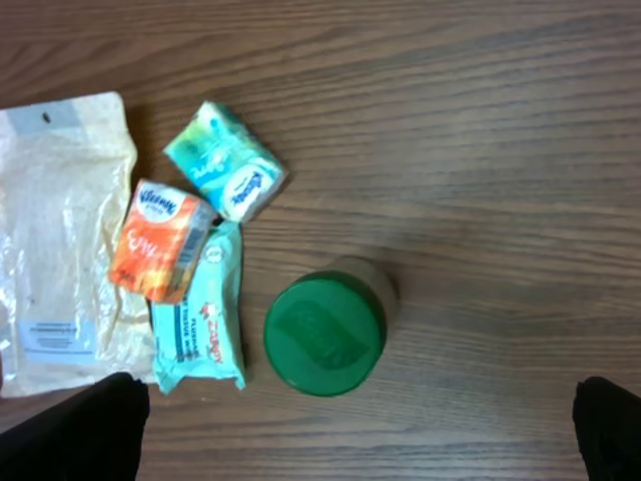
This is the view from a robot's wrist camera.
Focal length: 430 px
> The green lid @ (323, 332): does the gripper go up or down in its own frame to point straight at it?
Down
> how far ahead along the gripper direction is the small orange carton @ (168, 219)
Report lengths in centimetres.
About 19.4 cm
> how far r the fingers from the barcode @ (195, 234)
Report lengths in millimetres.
About 235 mm
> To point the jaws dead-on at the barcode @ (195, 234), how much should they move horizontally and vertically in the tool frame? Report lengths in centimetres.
11.9 cm left; 4.9 cm down
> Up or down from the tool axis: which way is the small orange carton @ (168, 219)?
Down
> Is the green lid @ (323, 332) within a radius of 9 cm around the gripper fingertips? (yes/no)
No
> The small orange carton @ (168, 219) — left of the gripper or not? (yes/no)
Yes
